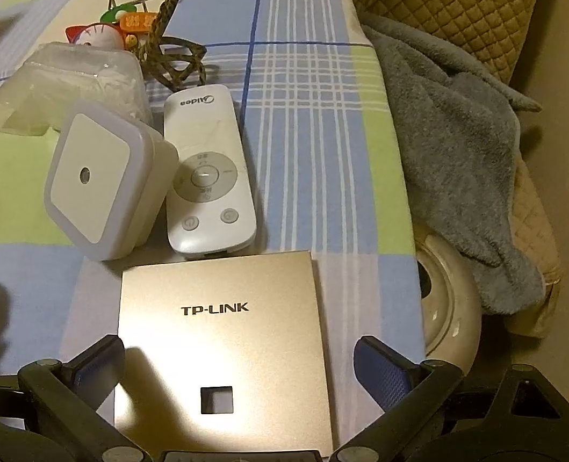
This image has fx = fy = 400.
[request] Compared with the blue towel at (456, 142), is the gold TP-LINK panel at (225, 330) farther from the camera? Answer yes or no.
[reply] no
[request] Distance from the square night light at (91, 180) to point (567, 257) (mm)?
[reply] ~779 mm
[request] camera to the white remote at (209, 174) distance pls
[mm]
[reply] ~194 mm
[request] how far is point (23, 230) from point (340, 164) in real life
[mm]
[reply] ~187 mm
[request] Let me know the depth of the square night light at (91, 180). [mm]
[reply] ~166 mm
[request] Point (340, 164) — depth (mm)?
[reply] ~217 mm
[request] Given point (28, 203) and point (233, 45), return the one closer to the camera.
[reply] point (28, 203)
